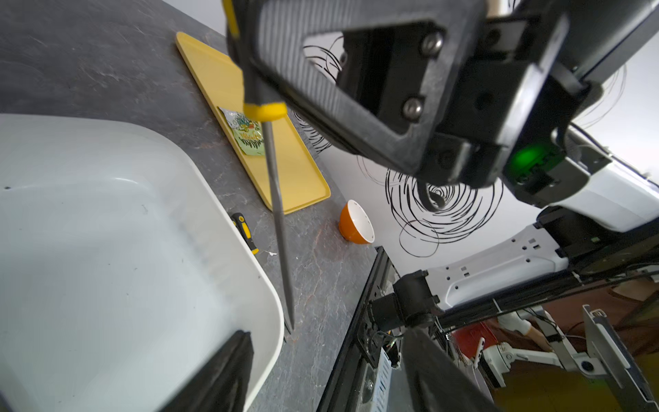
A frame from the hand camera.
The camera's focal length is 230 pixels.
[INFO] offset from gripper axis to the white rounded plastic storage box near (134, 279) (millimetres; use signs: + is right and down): (-174, 59)
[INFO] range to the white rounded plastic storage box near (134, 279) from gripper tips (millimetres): 208
